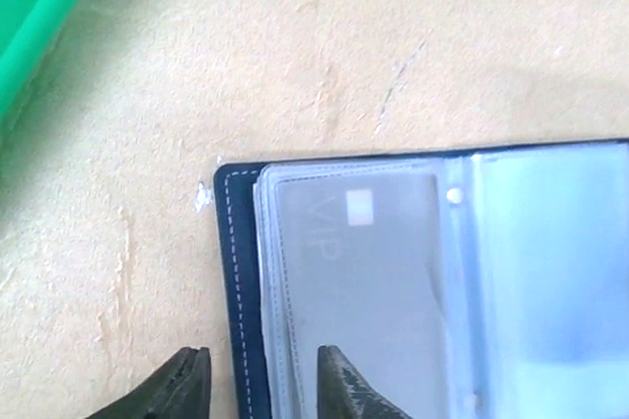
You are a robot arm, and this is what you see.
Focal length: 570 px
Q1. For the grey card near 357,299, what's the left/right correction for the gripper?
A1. 28 millimetres to the right.

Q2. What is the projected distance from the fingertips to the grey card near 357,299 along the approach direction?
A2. 30 millimetres.

